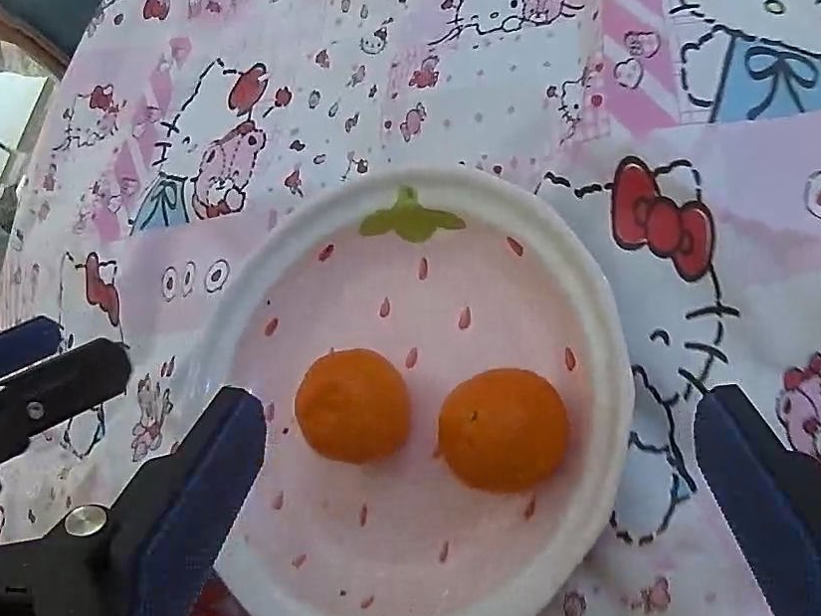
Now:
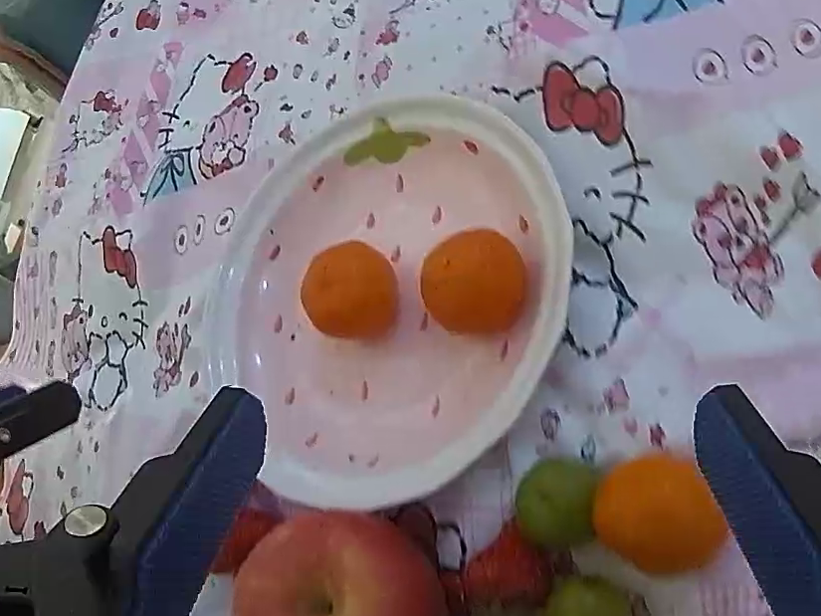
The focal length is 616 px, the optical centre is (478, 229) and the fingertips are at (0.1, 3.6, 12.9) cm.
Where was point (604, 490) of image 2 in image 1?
out of view
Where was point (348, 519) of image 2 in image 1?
out of view
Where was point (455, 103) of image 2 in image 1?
[499, 190]
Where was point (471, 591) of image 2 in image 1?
out of view
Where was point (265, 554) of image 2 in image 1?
out of view
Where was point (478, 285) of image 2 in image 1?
[509, 444]
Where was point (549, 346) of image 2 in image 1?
[588, 537]
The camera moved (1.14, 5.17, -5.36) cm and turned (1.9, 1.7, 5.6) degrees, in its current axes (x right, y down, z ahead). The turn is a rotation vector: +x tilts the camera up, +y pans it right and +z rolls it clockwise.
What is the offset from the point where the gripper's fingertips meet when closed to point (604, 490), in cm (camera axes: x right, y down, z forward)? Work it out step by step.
In image 1: out of view, so can't triangulate
Depth by eye ≈ 17.5 cm
Right of the camera ≈ 3.9 cm
Down from the camera ≈ 8.1 cm
Offset = (right, down, depth) - fingertips = (3.9, 8.1, 17.5) - (0.1, 3.6, 12.9) = (3.8, 4.5, 4.6) cm
Would the fingertips close on that exact spot? no
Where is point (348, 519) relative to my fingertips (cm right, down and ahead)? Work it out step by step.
In image 1: out of view, so can't triangulate
Depth by eye ≈ 19.8 cm
Right of the camera ≈ -4.6 cm
Down from the camera ≈ 10.4 cm
Offset = (right, down, depth) - fingertips = (-4.6, 10.4, 19.8) - (0.1, 3.6, 12.9) = (-4.7, 6.8, 6.9) cm
Would the fingertips close on that exact spot? no
